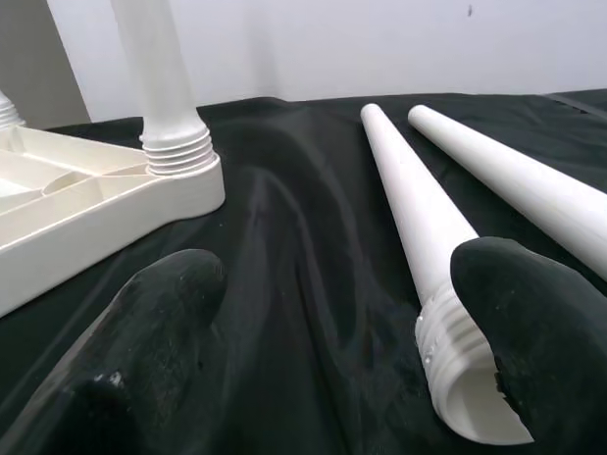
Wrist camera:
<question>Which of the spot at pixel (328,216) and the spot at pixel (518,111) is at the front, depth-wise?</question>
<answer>The spot at pixel (328,216).</answer>
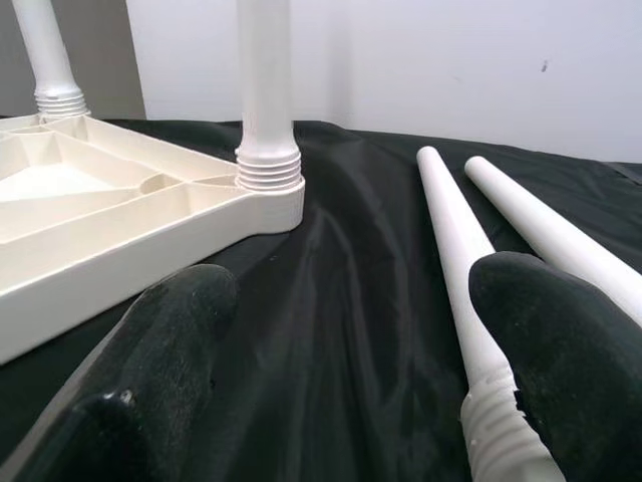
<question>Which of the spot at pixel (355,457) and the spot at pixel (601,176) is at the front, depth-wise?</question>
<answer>The spot at pixel (355,457).</answer>
